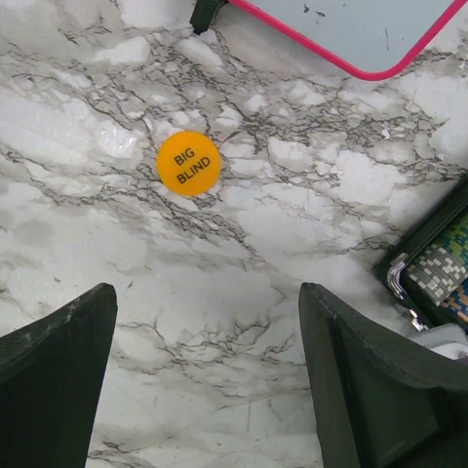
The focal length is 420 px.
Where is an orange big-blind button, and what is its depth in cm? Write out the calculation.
Pixel: (187, 155)
Endpoints: (166, 140), (212, 187)
Span in the image = √((212 − 166)² + (187 − 140)²) = 66 px
True span ≈ 4.9 cm
Depth = focal length × true span ÷ span in the image = 420 × 4.9 ÷ 66 = 31.2 cm
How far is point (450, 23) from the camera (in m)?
0.341
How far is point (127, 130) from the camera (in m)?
0.314
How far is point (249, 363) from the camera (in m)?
0.362
